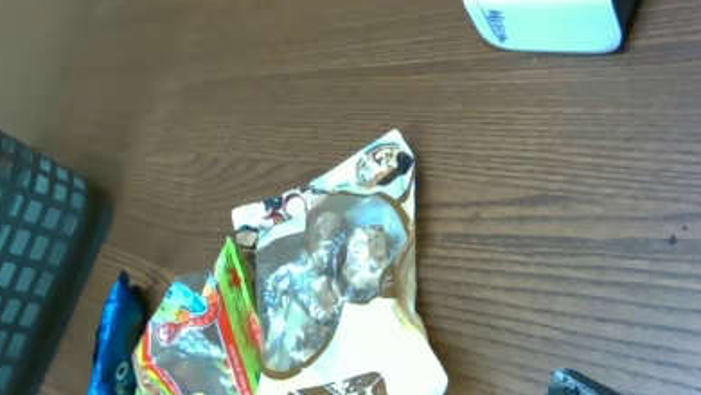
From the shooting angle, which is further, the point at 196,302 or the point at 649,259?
the point at 196,302

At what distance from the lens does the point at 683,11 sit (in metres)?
0.35

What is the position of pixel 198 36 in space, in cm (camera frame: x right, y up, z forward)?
(-18.4, 19.5, 68.4)

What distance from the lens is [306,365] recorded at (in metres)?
0.36

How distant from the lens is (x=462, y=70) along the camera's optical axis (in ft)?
1.41

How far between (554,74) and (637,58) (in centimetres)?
4.5

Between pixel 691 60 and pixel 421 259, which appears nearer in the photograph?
pixel 691 60

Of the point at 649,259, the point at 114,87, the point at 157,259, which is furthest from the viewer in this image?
the point at 114,87

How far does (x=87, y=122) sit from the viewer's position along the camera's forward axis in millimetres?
796

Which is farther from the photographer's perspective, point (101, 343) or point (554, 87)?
point (101, 343)

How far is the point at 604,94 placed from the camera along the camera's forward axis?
365 millimetres

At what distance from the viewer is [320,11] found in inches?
21.80

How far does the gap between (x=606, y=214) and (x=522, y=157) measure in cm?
6.2

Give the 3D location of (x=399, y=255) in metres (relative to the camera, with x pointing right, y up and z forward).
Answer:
(0.029, -0.036, 0.373)

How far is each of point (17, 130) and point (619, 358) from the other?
951 millimetres

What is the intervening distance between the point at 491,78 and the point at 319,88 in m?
0.16

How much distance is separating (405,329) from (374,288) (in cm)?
3.1

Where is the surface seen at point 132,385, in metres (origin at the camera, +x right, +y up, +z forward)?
(-0.194, -0.168, 0.498)

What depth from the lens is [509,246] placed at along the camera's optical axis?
36.4 cm

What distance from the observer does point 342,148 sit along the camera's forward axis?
0.47 meters

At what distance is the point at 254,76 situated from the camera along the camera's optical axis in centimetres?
58.3

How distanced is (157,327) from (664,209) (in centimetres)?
32.6

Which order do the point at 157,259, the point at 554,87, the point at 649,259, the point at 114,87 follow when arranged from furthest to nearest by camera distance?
1. the point at 114,87
2. the point at 157,259
3. the point at 554,87
4. the point at 649,259
